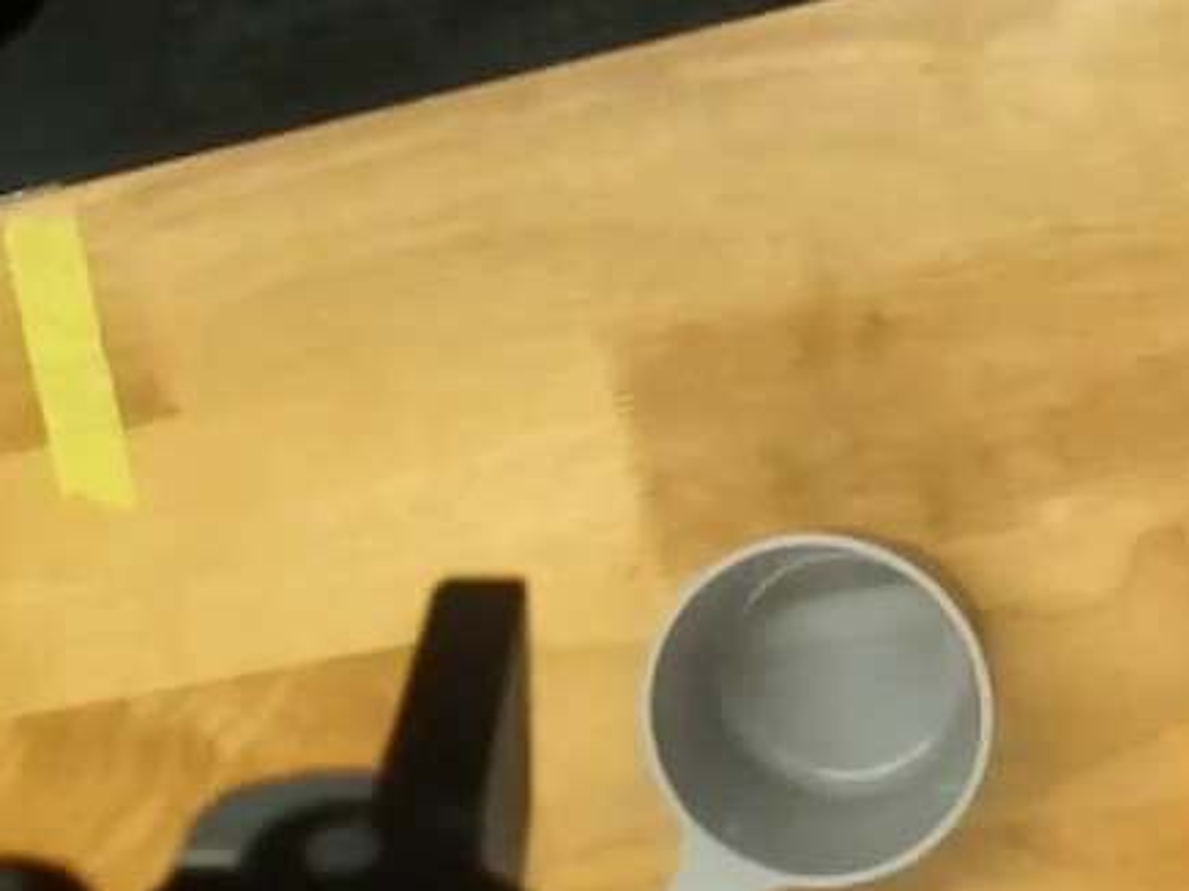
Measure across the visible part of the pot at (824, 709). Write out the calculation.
Actual size ~ 9.5 cm
Edge pixels: (801, 533), (831, 890)
Apparent size = sqrt((831 - 801)**2 + (890 - 533)**2) = 358 px
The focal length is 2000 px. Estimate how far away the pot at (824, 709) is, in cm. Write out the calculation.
Depth = focal length * actual size / apparent size = 2000 * 9.5 / 358 = 53.1 cm
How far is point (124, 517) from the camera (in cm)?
59.0
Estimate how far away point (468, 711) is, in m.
0.132
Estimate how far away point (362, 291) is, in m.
0.567
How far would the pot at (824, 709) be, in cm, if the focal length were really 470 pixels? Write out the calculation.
Depth = focal length * actual size / apparent size = 470 * 9.5 / 358 = 12.5 cm
